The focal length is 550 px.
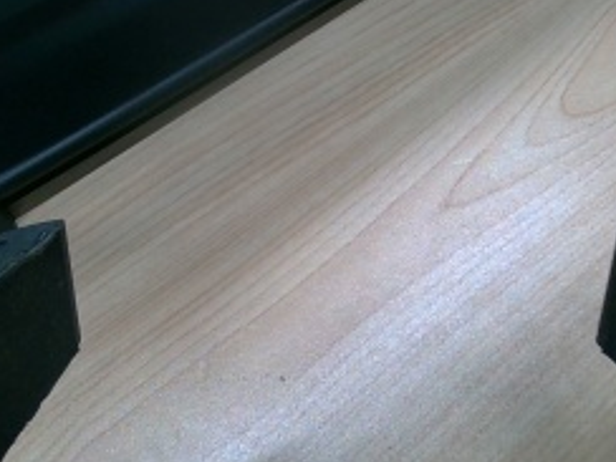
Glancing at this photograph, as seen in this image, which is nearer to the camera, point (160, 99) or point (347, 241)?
point (347, 241)

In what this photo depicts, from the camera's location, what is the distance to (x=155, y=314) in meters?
0.19

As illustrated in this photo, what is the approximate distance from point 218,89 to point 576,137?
0.531ft

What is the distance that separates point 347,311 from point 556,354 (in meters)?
0.06

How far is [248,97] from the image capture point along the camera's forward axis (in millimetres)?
262

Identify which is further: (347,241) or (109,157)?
(109,157)

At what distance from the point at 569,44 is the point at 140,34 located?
0.702 feet

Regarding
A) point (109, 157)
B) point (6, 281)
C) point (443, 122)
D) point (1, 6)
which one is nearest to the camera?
point (6, 281)

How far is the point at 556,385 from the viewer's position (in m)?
0.15

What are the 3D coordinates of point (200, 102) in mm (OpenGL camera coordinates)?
(-53, 64, -267)

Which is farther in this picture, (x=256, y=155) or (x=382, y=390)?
(x=256, y=155)

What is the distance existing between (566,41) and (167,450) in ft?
0.74

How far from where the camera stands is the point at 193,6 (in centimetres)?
30.0

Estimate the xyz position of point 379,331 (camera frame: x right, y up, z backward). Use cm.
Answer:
(2.2, -3.1, -17.2)

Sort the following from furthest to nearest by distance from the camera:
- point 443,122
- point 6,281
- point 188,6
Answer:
1. point 188,6
2. point 443,122
3. point 6,281

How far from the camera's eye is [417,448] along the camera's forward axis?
149 millimetres

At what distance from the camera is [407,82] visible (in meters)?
0.24

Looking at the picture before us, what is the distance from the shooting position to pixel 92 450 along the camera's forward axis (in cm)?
16.7

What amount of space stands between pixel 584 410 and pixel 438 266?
5.8 centimetres

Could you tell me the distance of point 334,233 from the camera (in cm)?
20.0

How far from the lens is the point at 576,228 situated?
181 millimetres

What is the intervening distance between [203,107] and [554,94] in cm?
15.5

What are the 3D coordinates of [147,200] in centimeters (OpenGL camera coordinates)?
(-6.9, 1.3, -23.2)
